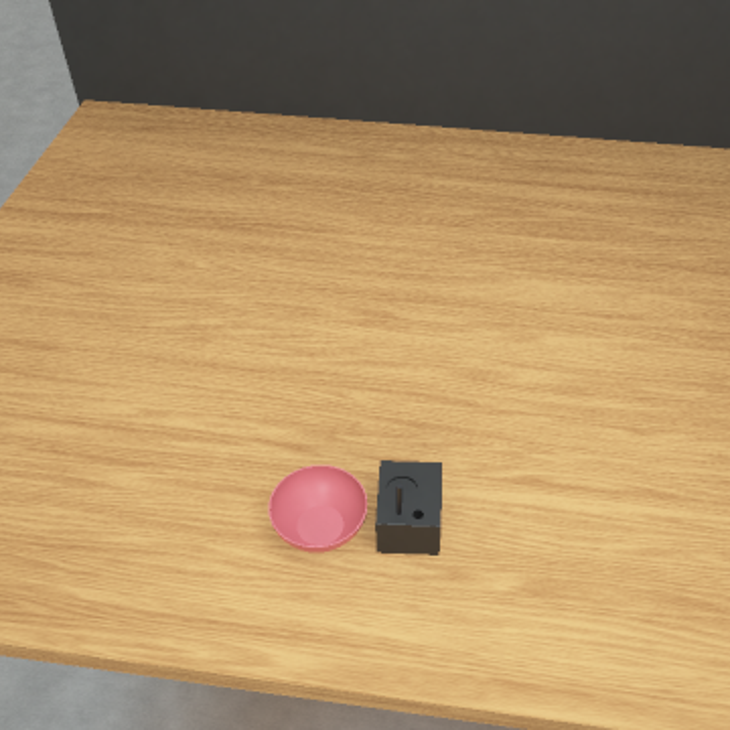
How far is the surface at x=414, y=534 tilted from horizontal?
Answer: 88 deg
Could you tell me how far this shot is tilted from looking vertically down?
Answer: 44 deg
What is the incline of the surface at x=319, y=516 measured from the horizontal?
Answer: 2 deg
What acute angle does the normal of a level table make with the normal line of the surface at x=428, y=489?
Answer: 1 deg
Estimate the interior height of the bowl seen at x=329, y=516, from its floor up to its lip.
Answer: 0.035 m
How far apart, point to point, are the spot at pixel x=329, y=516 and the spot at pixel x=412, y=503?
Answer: 0.094 m
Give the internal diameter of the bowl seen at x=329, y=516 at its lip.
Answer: 0.089 m
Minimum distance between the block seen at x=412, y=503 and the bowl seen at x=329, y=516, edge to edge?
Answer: 0.009 m
